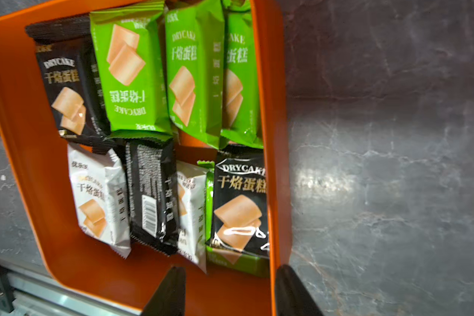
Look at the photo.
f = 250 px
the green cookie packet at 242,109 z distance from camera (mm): 144
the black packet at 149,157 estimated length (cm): 7.3
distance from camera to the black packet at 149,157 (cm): 17.2
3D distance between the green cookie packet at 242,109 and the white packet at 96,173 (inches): 4.8
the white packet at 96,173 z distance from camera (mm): 188
